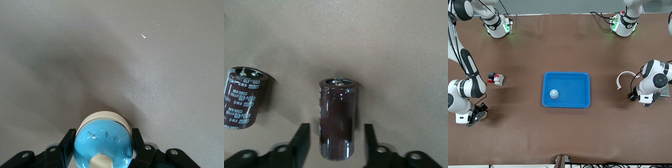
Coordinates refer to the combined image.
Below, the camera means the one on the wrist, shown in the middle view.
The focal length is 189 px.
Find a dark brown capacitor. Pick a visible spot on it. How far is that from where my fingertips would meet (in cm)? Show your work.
Where the fingertips would meet: at (336, 140), depth ≈ 16.4 cm
Dark brown capacitor: at (337, 118), depth ≈ 13.7 cm
Ahead = object depth - fingertip depth = 13.7 - 16.4 = -2.7 cm
Right of the fingertips ≈ 0.2 cm
Down from the fingertips ≈ -2.6 cm
Total distance = √(ahead² + right² + down²) = √((-2.7)² + 0.2² + (-2.6)²) = 3.8 cm
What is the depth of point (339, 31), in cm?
15.7
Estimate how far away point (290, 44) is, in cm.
16.4
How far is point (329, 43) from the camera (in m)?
0.160
